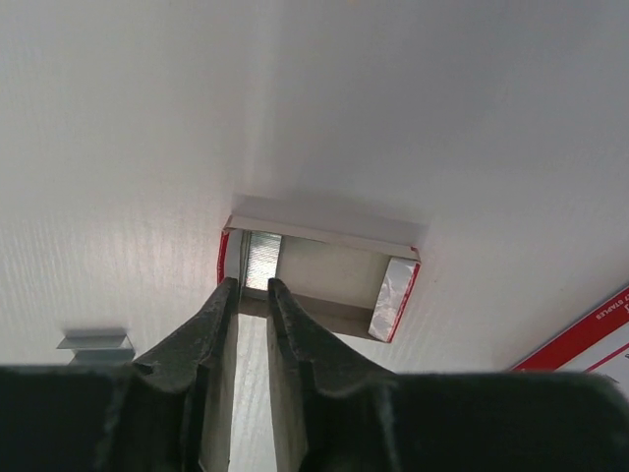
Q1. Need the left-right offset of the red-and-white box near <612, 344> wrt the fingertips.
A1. right: 12.0 centimeters

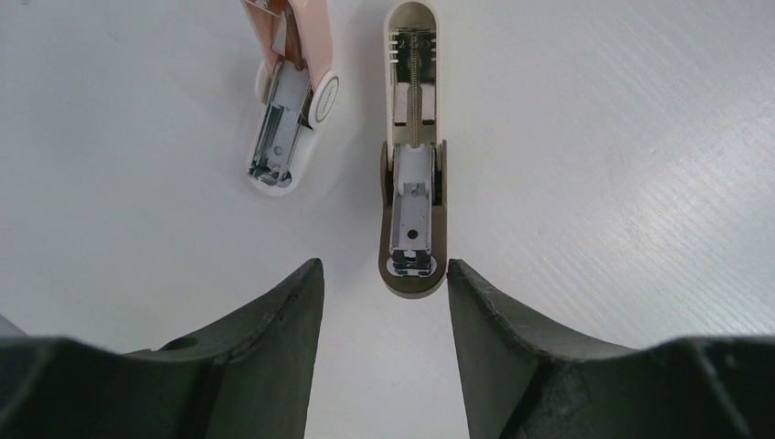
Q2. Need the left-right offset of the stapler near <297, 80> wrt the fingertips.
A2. left: 3.5 centimeters

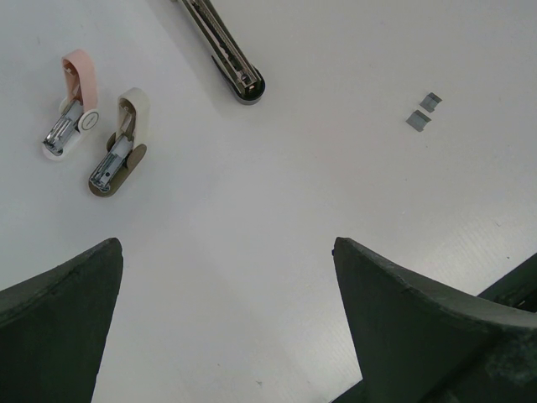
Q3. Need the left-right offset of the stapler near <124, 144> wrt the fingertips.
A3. left: 9.5 centimeters

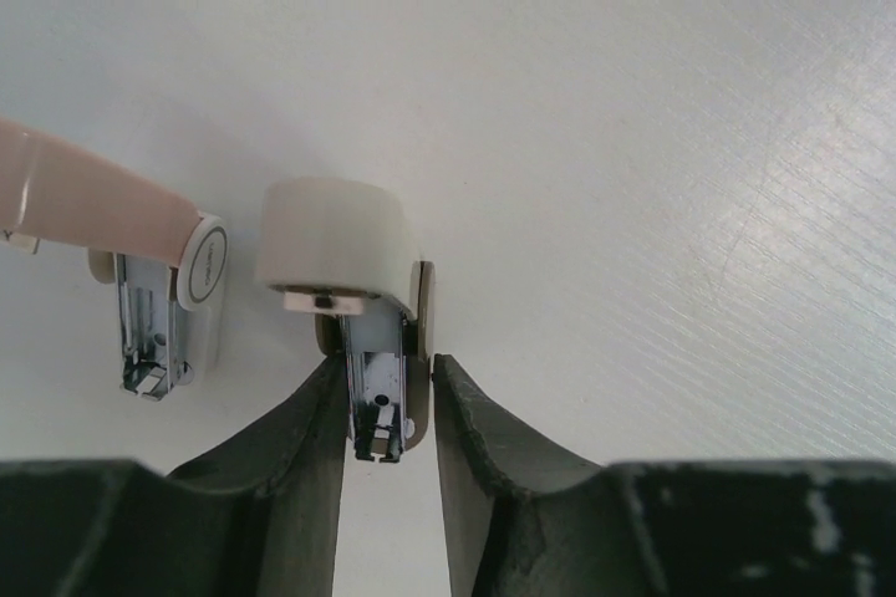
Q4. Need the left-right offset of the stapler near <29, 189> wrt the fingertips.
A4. left: 5.4 centimeters

